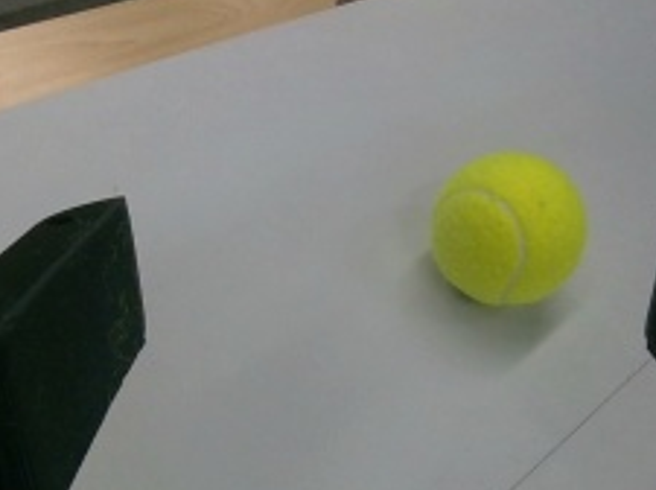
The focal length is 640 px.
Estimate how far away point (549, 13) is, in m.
0.474
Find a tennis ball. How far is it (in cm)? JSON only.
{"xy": [508, 211], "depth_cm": 24.8}
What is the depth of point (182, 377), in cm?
24.7
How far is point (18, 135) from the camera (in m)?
0.318
